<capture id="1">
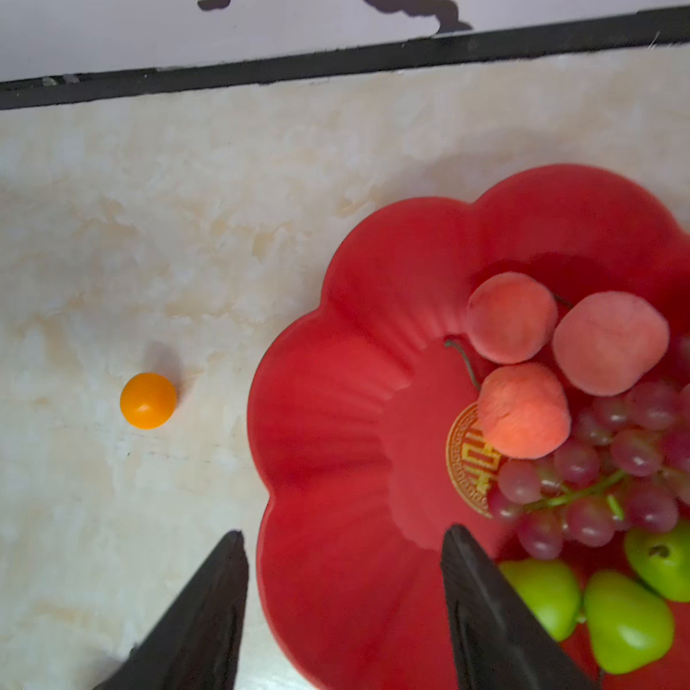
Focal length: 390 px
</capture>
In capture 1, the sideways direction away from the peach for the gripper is left.
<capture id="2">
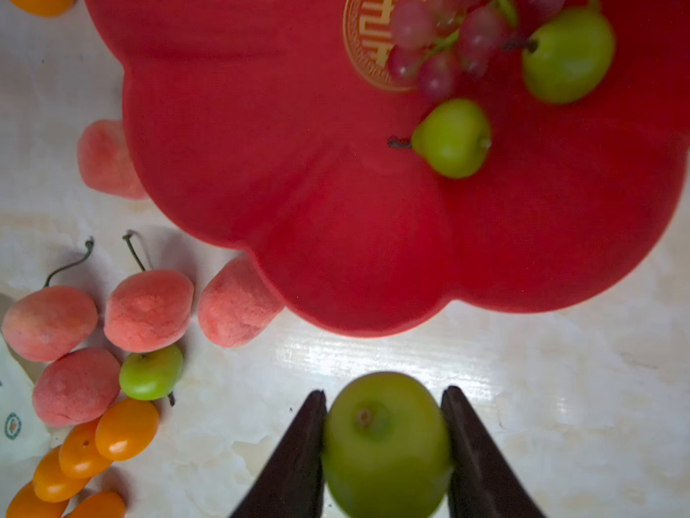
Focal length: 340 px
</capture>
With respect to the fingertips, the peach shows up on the left side of the frame.
